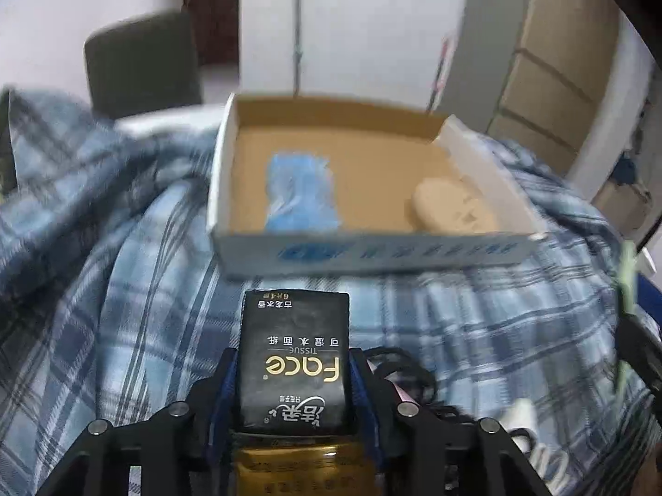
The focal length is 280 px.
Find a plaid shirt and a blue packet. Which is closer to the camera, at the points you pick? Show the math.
Plaid shirt: pixel (62, 293), depth ~ 13.0 cm
Blue packet: pixel (300, 192), depth ~ 16.0 cm
Compare the depths: 13.0 < 16.0
Closer to the camera: plaid shirt
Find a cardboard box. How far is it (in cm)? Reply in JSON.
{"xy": [366, 252], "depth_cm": 14.7}
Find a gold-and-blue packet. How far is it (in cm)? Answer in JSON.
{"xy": [306, 492], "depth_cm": 8.4}
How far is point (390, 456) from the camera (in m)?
0.063
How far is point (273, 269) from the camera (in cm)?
15.4
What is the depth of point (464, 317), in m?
0.148
